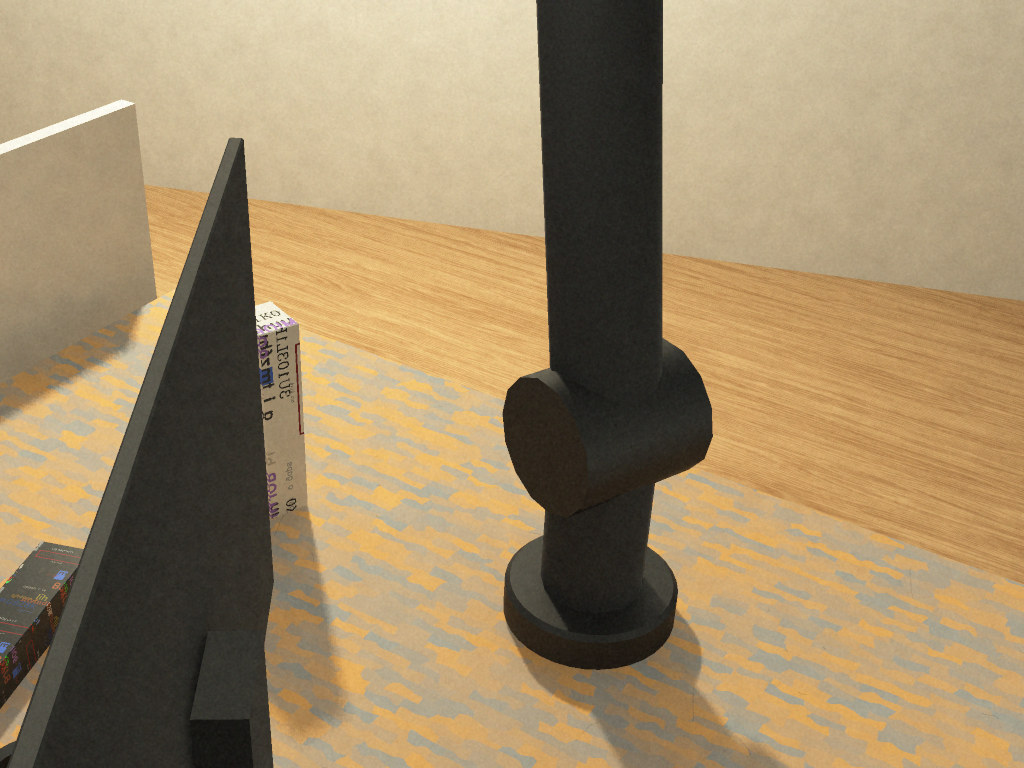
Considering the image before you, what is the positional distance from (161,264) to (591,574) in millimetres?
2333

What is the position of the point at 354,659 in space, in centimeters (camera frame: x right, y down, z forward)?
(-11.9, 20.8, 98.3)

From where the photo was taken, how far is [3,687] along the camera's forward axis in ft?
3.030

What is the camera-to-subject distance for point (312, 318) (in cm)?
289.2

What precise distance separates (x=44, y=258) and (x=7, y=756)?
0.668 m

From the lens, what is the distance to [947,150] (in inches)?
117.04

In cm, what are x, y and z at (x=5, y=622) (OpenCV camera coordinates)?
(-37.0, 17.4, 95.1)

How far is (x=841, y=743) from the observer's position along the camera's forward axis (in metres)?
0.932

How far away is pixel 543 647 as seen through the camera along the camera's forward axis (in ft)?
3.223

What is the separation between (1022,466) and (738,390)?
0.570 metres

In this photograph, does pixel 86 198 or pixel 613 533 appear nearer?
pixel 613 533

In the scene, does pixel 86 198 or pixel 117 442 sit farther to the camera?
pixel 86 198

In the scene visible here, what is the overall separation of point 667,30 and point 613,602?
2.227 meters

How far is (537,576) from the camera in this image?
102.0 centimetres

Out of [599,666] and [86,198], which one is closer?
[599,666]

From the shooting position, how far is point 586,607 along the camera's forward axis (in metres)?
0.985

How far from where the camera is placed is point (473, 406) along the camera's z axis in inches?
50.78
